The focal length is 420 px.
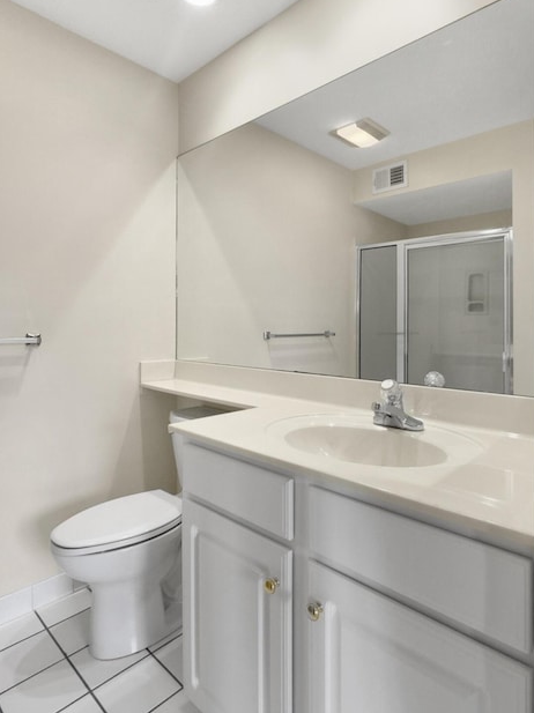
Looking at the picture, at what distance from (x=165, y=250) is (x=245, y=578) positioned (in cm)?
158

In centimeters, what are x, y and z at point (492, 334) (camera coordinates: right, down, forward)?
(63, -6, 112)

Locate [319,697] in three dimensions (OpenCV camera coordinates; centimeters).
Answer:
(10, 65, 82)

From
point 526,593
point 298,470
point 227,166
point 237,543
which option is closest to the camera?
point 526,593

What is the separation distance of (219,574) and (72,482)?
3.49 ft

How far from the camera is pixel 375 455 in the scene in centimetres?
116

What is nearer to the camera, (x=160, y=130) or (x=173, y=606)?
(x=173, y=606)

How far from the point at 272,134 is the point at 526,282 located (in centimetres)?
116

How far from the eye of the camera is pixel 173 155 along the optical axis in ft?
6.97

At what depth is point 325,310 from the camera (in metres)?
1.54

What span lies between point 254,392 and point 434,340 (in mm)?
800

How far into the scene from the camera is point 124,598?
1511 mm

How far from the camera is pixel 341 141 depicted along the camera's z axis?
4.79 feet

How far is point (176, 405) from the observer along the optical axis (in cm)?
218

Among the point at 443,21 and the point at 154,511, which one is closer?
the point at 443,21

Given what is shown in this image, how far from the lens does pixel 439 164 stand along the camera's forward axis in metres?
1.19

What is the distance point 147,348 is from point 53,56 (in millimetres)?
1226

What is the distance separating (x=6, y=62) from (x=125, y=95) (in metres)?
0.45

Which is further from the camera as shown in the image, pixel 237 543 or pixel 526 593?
pixel 237 543

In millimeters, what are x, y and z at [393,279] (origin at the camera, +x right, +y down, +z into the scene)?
(415, -253, 1338)

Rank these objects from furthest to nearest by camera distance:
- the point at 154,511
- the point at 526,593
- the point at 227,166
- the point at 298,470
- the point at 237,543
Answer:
the point at 227,166, the point at 154,511, the point at 237,543, the point at 298,470, the point at 526,593

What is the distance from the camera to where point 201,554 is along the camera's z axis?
3.62 ft

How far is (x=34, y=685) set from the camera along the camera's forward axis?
141 centimetres
